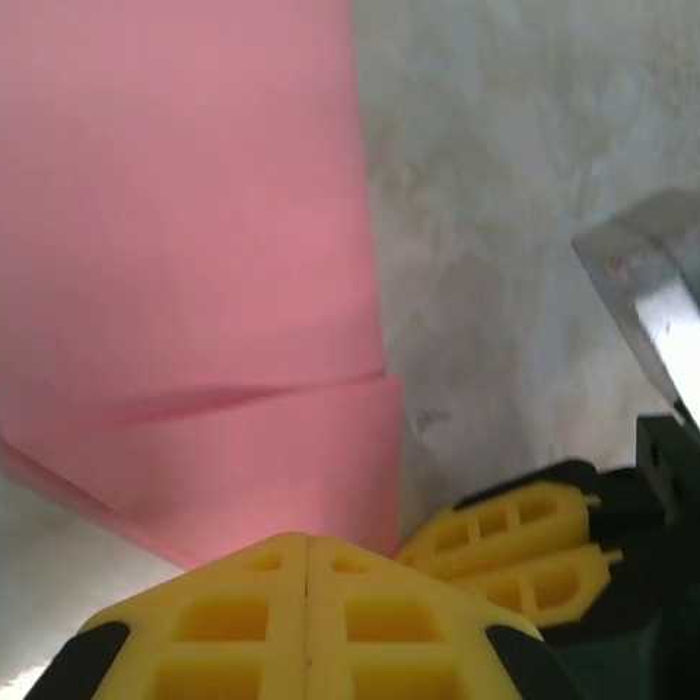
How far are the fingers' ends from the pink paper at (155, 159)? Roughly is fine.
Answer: 3 in.
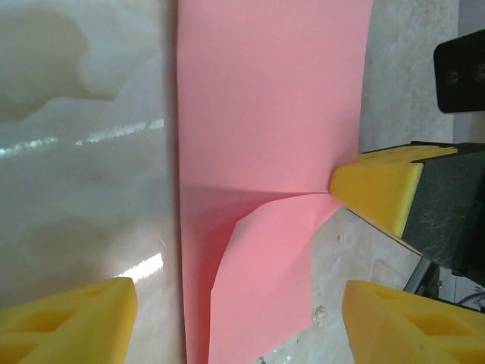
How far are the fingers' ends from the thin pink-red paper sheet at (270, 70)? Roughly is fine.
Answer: 4 in.
